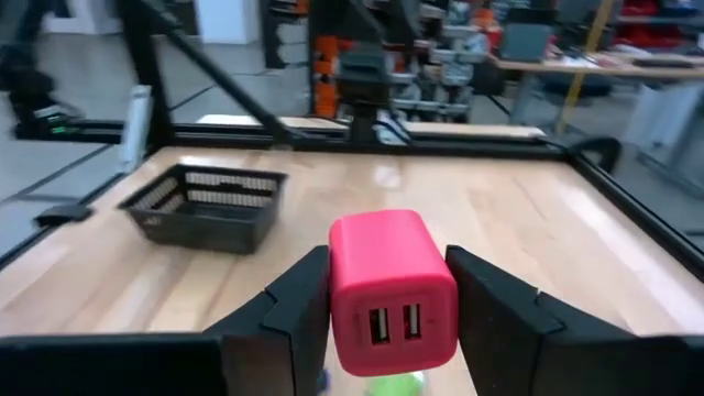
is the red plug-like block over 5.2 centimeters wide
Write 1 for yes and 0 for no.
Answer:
0
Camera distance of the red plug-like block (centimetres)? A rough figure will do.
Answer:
8
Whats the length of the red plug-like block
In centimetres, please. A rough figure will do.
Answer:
5
